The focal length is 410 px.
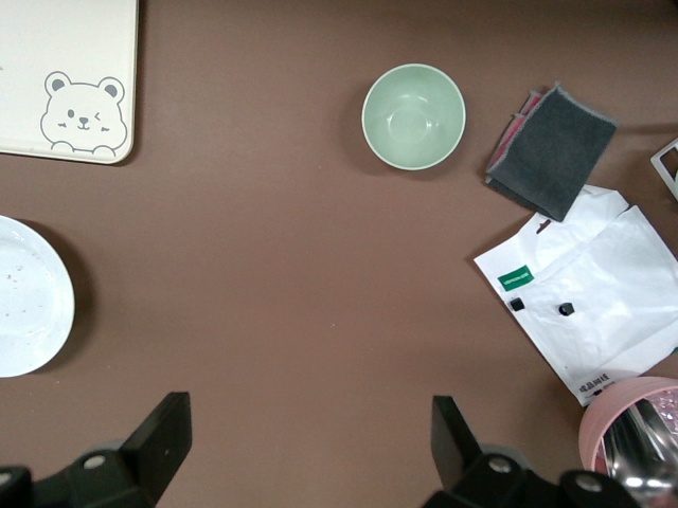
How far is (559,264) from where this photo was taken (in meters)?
0.538

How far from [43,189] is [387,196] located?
0.466 meters

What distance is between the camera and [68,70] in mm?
529

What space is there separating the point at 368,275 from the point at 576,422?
0.366 metres

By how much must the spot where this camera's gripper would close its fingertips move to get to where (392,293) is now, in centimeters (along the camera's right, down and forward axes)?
(8.0, -0.8, 39.6)

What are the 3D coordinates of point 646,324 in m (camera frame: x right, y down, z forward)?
(0.411, 0.093, 0.547)

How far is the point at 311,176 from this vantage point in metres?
0.541

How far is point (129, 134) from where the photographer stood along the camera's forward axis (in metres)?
0.536

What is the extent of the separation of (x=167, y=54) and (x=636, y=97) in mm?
602

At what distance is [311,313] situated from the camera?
0.567 metres

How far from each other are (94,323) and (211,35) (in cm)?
42.5

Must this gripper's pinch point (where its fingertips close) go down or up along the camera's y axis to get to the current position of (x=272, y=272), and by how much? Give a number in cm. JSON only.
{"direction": "up", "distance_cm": 3.7}

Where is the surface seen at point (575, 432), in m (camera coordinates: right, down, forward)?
(0.334, 0.252, 0.580)

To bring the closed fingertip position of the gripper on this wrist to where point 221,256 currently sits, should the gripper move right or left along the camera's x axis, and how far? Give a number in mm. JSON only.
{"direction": "left", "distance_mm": 153}

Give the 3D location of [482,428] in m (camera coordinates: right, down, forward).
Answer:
(0.201, 0.247, 0.583)

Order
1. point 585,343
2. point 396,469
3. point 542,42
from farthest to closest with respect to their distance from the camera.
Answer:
1. point 396,469
2. point 585,343
3. point 542,42

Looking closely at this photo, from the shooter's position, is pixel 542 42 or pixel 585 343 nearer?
pixel 542 42

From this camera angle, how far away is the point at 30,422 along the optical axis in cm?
60.1

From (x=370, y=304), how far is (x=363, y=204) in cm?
13.6

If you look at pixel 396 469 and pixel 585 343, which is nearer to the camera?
pixel 585 343

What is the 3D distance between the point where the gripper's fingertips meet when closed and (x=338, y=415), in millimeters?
455

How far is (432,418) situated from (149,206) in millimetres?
517

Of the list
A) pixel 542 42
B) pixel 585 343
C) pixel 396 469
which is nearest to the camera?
pixel 542 42

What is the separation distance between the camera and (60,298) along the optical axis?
0.553m

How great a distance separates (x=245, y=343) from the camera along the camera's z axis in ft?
1.887

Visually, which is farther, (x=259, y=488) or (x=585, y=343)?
(x=259, y=488)

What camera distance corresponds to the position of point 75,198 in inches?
21.82
